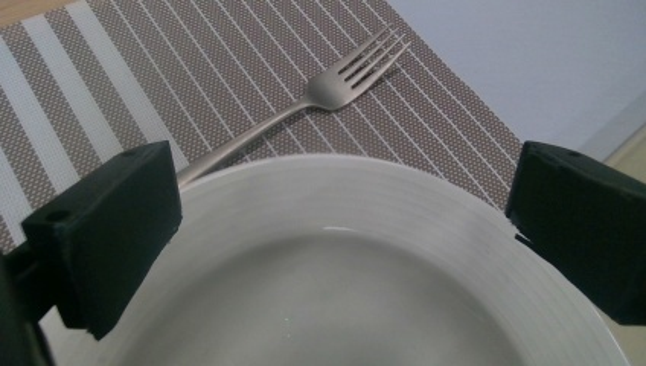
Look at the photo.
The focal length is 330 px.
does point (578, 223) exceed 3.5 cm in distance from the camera Yes.
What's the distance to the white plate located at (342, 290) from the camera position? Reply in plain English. Estimated at 13.9 cm.
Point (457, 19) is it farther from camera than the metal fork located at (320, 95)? Yes.
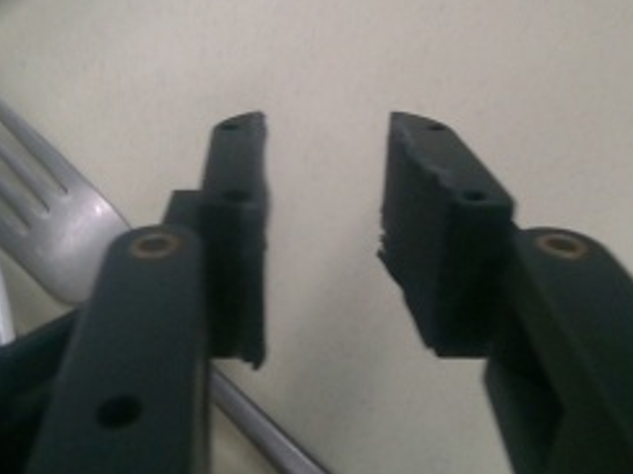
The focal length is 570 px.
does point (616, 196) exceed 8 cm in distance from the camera Yes.
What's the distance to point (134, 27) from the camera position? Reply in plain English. Estimated at 14.4 cm.
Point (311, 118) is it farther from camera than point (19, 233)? Yes.
